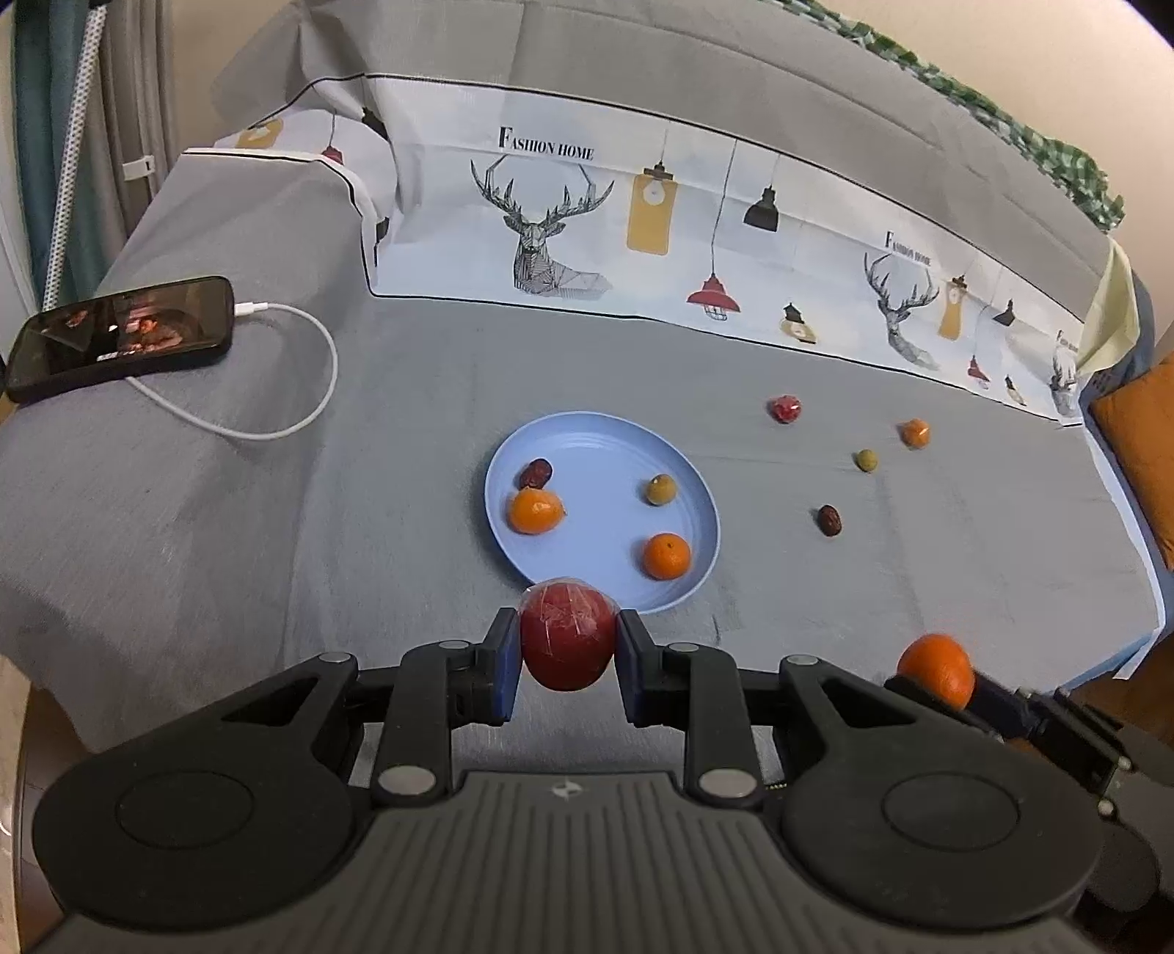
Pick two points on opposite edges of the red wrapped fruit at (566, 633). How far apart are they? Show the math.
True size ≈ 3.0 cm
Edge pixels: (564, 692), (569, 578)
Size in pixels = √((569 − 564)² + (692 − 578)²) = 114 px
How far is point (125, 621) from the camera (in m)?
0.182
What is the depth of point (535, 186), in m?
0.629
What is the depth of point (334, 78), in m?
0.492
